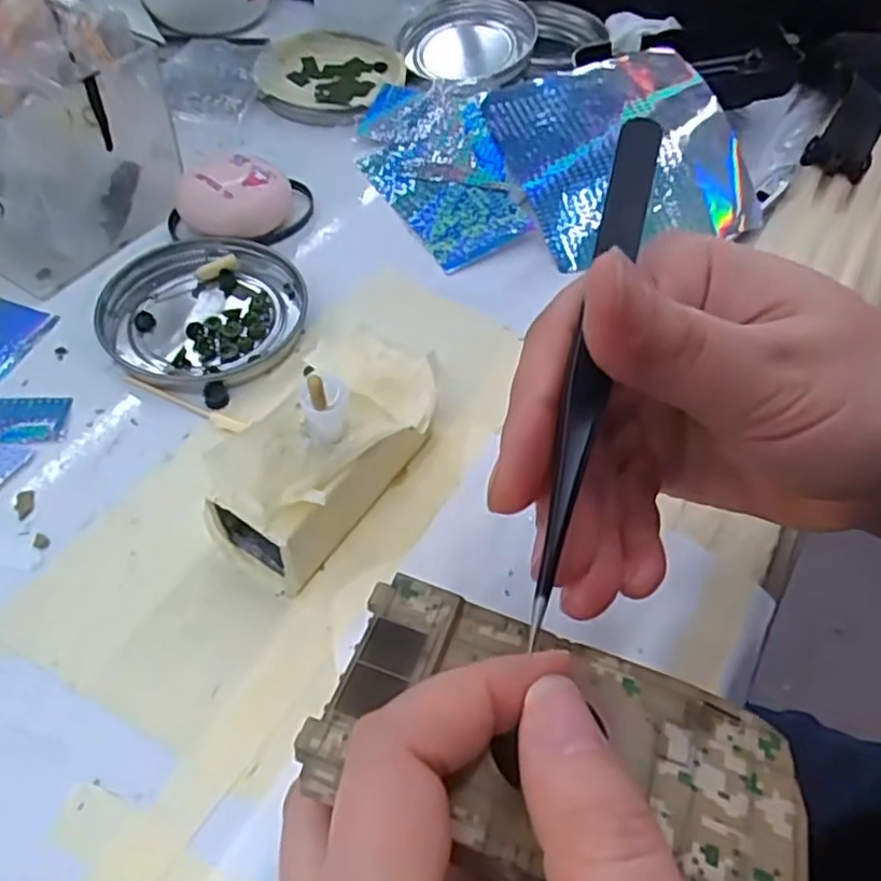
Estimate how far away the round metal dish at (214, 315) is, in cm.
29.4
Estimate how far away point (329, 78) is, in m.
0.40
